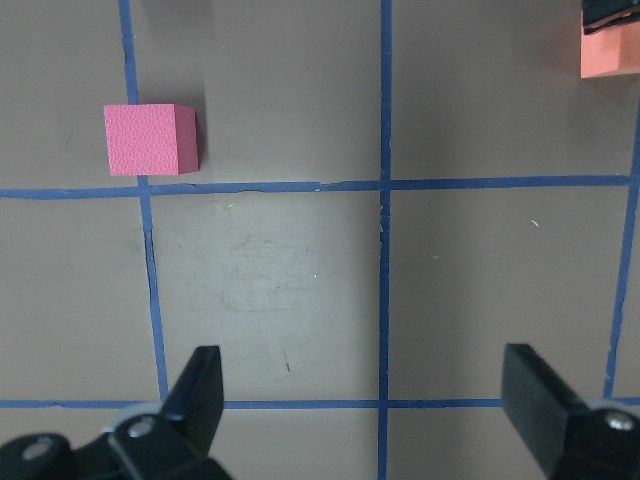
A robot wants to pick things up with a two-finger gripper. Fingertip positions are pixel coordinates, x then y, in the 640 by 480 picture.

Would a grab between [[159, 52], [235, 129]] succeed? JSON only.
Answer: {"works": false, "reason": "misses"}

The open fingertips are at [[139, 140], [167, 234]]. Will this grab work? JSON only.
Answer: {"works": false, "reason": "finger_hits_object"}

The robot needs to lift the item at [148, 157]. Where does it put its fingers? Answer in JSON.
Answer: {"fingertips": [[118, 101], [194, 173]]}

